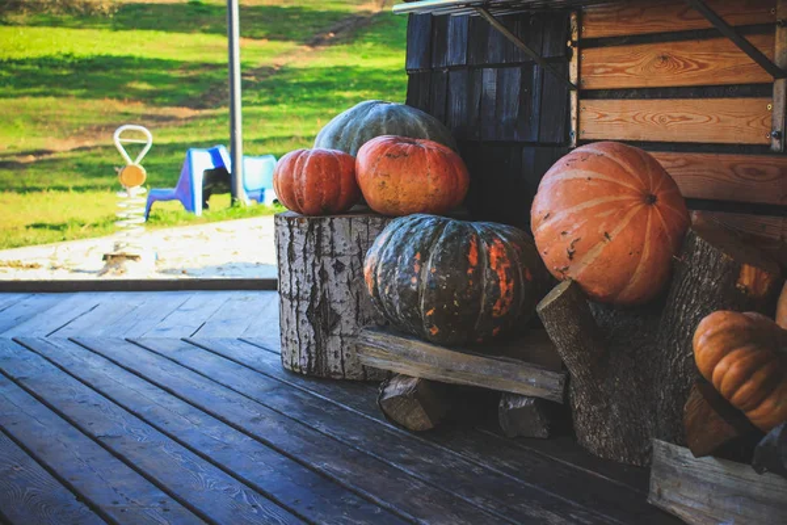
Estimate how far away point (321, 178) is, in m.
3.717
